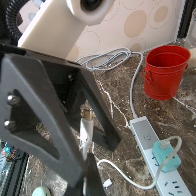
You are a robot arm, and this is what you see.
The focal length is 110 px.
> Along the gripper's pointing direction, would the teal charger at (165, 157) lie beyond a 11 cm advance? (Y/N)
N
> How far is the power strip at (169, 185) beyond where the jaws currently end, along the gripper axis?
Approx. 1.9 in.
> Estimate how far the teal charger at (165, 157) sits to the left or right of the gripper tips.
5.4 in to the right, roughly.
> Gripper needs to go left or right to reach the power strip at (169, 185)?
right
